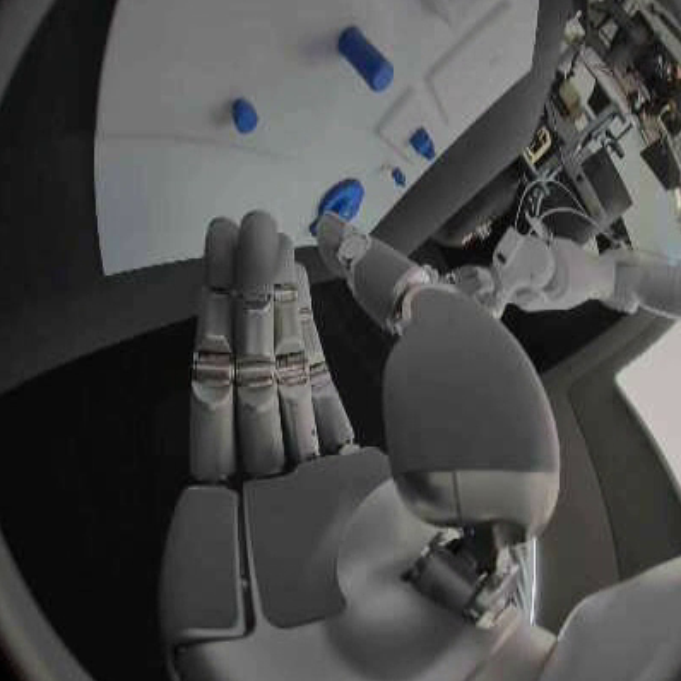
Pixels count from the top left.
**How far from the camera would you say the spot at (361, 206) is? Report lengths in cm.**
30.6 cm.

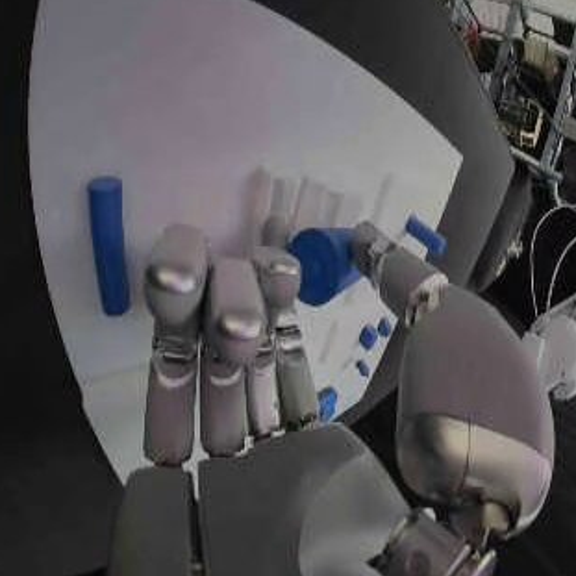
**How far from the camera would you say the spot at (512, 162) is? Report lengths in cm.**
41.2 cm.

